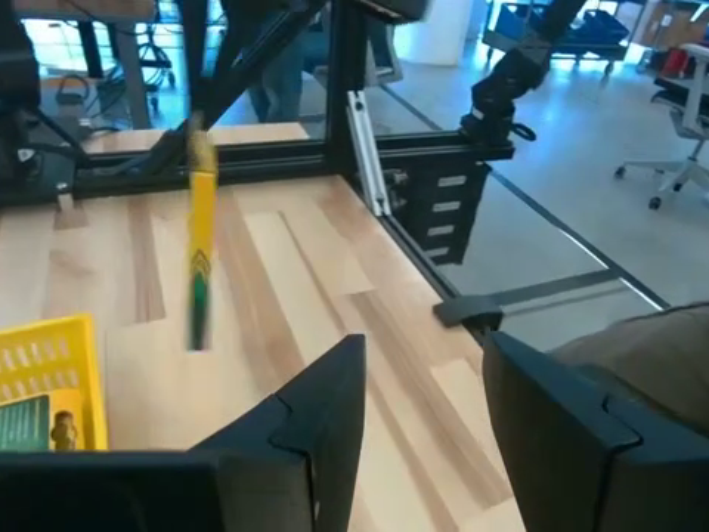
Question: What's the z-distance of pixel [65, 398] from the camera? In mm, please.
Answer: 299 mm

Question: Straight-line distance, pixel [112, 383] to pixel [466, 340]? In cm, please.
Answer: 26.7 cm

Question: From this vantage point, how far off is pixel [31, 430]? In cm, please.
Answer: 27.8 cm

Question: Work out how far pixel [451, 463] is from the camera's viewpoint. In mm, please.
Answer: 304 mm

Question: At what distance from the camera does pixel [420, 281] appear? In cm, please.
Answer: 45.8 cm

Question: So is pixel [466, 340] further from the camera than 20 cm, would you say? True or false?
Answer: true

